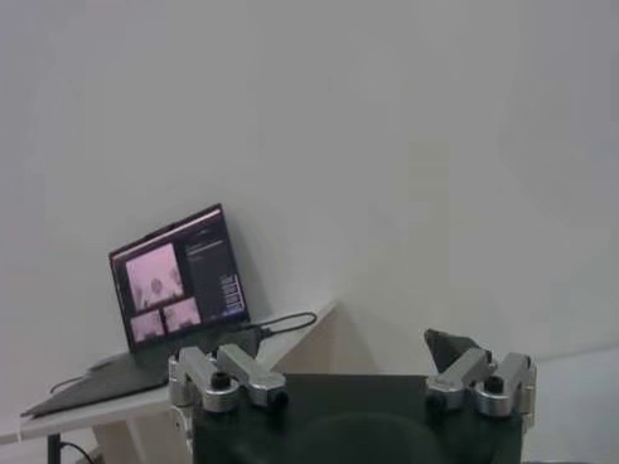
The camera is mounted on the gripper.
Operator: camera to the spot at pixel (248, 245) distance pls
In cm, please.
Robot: It's about 89cm away.
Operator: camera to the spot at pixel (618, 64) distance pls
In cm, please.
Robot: The camera is 57cm from the spot at pixel (618, 64).
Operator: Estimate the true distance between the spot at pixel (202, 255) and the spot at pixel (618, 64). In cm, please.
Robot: Close to 82cm.
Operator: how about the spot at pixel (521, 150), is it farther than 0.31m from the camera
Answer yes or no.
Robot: Yes
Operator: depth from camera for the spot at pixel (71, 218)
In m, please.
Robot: Depth: 1.13m.
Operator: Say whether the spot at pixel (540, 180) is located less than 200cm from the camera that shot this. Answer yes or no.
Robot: Yes
